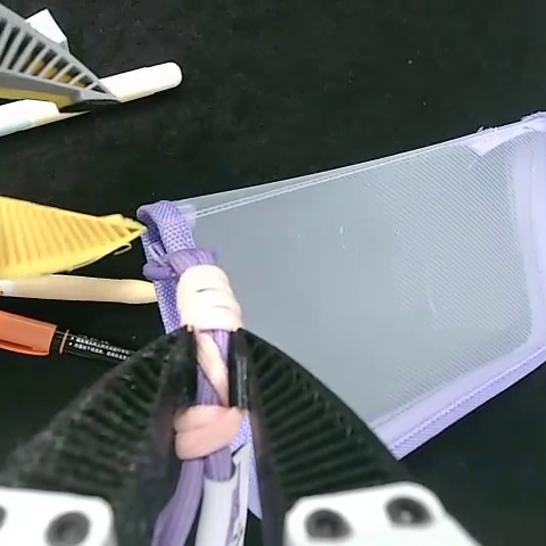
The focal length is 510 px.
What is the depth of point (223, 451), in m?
0.125
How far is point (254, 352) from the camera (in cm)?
12.3
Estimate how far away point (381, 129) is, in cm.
27.1
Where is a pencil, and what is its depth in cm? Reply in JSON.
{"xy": [68, 290], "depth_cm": 22.8}
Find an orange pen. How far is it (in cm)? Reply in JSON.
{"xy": [11, 328], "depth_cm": 22.1}
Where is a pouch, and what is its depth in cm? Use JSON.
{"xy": [386, 262], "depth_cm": 25.6}
